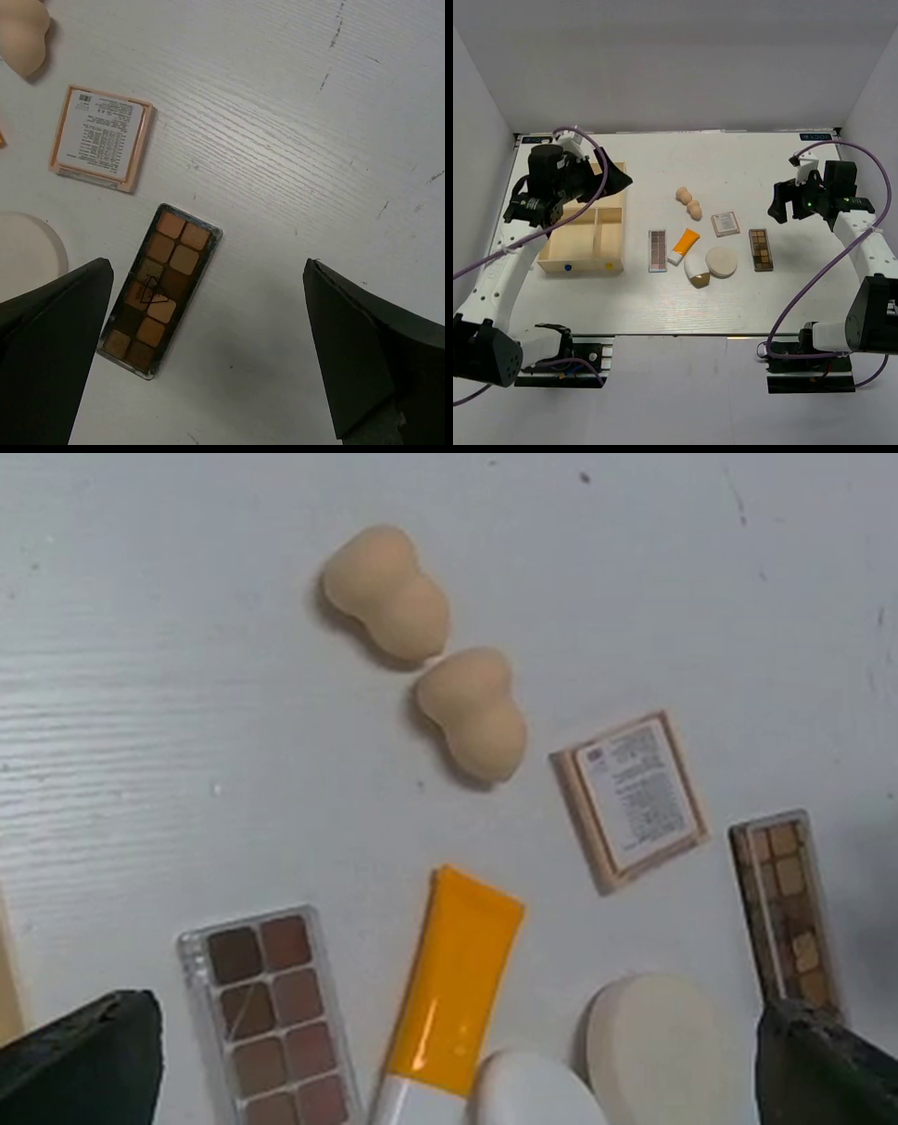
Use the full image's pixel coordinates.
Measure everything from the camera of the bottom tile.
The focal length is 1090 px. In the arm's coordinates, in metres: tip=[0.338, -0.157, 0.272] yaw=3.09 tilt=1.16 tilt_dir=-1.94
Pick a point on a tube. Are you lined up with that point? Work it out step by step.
Tube: at (450, 1005)
Going straight down, the gripper lands at: (17, 1053)
Error right in the picture ≈ 0.158 m
Error up in the picture ≈ 0.023 m
Picture right, in the arm's axes = (cos(yaw), sin(yaw)) = (cos(3.09), sin(3.09)) = (-0.999, 0.052)
Picture up, in the arm's axes = (-sin(yaw), cos(yaw)) = (-0.052, -0.999)
Move = error right × picture right + error up × picture up = 0.158 × (-0.999, 0.052) + 0.023 × (-0.052, -0.999) = (-0.159, -0.015) m
Goal = tip + move = (0.338, -0.157) + (-0.159, -0.015) = (0.179, -0.172) m
Distance to move = √((-0.159)² + (-0.015)²) = 0.160 m
Lined up (within 0.02 m)? 0.160 ≥ 0.02, so no
